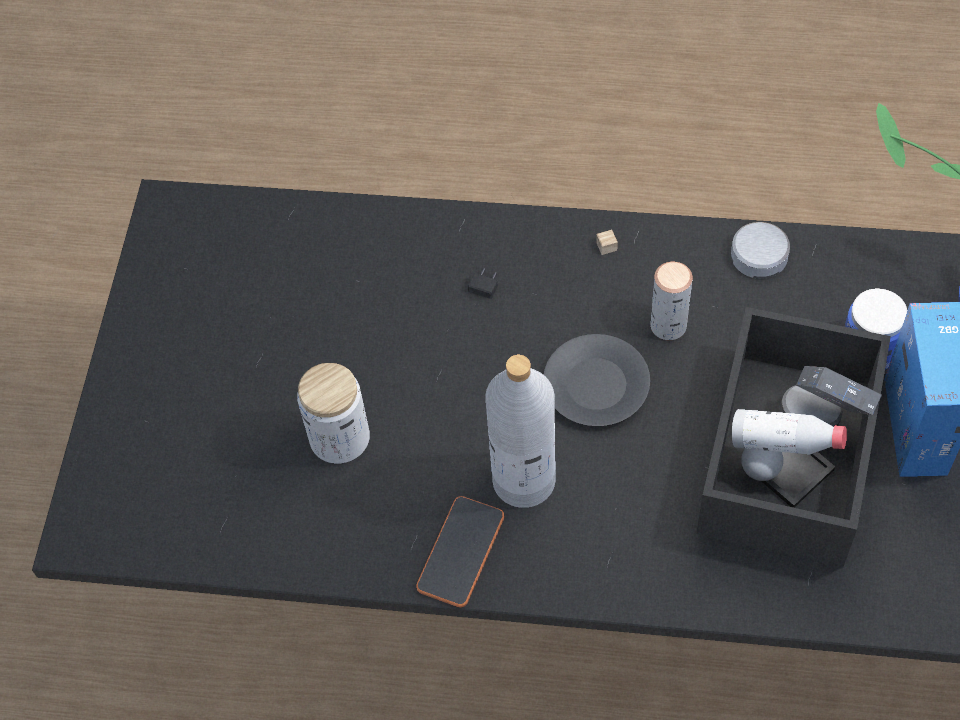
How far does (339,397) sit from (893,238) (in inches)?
34.95

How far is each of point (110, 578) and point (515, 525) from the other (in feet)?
1.838

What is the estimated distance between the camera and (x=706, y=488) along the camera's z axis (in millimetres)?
2091

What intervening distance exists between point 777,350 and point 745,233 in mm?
212

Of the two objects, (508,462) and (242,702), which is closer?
(508,462)

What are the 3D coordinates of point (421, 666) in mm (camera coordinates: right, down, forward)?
(-101, 529, 2770)

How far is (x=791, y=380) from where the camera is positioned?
90.66 inches

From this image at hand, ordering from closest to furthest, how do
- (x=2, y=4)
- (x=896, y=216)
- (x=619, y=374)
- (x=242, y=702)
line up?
(x=619, y=374), (x=242, y=702), (x=896, y=216), (x=2, y=4)

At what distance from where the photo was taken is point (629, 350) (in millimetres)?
2327

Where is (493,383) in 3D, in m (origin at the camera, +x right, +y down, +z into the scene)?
(0.017, 0.030, 2.036)

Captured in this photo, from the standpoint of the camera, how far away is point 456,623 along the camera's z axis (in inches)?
110.54

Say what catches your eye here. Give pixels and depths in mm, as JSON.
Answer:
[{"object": "box", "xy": [838, 390], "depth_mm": 2126}]

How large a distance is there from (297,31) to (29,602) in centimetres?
140.0

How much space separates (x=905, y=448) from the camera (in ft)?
7.143

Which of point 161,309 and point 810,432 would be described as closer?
point 810,432

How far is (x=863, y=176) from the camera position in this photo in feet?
10.718

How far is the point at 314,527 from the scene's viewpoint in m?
2.221

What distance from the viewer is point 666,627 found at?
2.122 m
